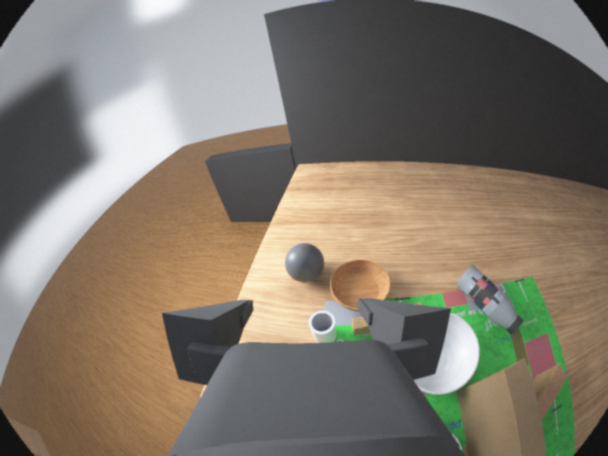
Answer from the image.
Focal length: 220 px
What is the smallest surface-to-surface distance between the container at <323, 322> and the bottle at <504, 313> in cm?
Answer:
20.8
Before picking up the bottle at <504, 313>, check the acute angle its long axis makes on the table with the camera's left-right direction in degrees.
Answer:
65
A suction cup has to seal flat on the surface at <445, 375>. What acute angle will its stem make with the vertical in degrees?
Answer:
34
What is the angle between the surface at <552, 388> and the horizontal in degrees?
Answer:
0
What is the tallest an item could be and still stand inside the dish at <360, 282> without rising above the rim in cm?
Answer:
2.4
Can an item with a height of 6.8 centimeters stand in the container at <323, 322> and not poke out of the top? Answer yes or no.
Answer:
no
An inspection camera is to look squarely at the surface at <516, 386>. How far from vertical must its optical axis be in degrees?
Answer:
0
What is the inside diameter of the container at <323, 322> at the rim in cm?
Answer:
2.7
